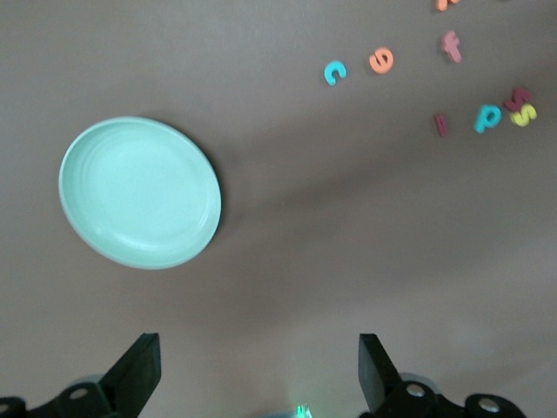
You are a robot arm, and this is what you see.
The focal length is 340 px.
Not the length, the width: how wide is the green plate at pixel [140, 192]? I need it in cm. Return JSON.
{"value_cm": 19.6}
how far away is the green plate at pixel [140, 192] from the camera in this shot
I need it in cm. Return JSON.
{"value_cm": 43.0}
